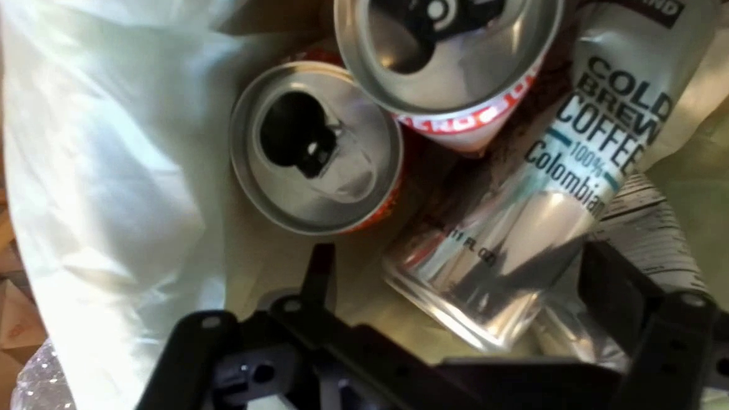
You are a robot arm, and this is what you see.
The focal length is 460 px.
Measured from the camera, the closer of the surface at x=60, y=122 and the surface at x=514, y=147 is the surface at x=60, y=122.
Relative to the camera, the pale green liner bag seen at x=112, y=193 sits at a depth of 89 mm.
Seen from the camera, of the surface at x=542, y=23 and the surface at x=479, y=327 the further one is the surface at x=479, y=327.
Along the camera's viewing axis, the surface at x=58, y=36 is 74 mm out.
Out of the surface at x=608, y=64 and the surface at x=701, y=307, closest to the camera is the surface at x=701, y=307.
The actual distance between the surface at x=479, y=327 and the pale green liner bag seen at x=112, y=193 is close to 110 mm.
